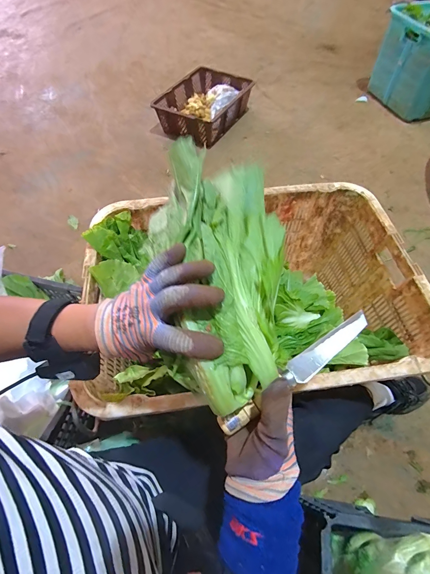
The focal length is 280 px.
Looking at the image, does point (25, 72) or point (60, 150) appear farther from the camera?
point (25, 72)

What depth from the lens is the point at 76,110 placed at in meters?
1.637

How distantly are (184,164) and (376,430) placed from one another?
0.808m

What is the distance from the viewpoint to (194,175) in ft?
1.072

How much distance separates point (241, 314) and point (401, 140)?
164.8cm

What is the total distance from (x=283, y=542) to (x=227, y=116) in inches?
60.98

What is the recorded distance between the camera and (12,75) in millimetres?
1862

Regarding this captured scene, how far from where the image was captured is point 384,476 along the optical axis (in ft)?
2.282

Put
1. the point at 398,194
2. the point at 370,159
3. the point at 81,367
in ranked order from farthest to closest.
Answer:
the point at 370,159 → the point at 398,194 → the point at 81,367

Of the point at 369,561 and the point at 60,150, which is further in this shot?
the point at 60,150

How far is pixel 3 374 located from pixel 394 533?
2.539 feet

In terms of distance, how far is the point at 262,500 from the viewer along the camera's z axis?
0.252 m

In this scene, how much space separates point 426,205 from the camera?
1171mm

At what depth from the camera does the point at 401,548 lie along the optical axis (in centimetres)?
34.8

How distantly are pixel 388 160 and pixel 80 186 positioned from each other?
1.446 m

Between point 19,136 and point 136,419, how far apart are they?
139.6 cm

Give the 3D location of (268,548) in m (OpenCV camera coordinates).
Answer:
(0.046, 0.226, 0.243)

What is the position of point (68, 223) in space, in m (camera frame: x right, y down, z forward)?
(-0.581, -0.251, 1.115)

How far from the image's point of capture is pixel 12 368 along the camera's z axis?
0.640 m

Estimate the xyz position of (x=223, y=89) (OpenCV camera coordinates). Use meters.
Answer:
(0.045, -0.982, 1.399)

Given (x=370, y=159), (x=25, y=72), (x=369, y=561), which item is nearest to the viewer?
(x=369, y=561)

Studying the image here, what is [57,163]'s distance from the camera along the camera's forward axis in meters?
1.379

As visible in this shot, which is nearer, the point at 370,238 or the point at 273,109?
the point at 370,238
